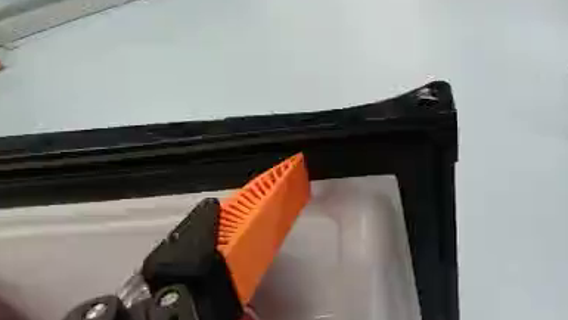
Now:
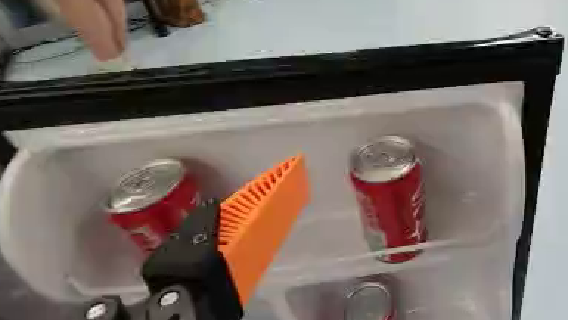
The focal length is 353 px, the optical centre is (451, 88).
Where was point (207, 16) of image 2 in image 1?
[1, 64]
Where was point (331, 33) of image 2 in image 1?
[179, 56]
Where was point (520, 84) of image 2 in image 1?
moved
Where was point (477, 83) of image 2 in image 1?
moved
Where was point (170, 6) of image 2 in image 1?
out of view
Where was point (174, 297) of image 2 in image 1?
on the gripper
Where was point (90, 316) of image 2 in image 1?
on the gripper
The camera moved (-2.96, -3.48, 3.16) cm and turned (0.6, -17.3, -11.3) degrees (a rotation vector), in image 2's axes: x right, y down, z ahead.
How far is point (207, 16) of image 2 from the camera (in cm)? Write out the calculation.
Same point in image 1: (1, 64)
Lens distortion: too large to triangulate
Depth ≈ 276.4 cm
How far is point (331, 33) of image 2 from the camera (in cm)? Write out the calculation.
Same point in image 1: (179, 56)
Lens distortion: small
Without the rotation = (179, 56) rotated by (-0.6, 17.3, 11.3) degrees = (329, 29)
Parallax in y = 29 − 33 = -4 px, too small to triangulate
Depth ≈ 238.7 cm
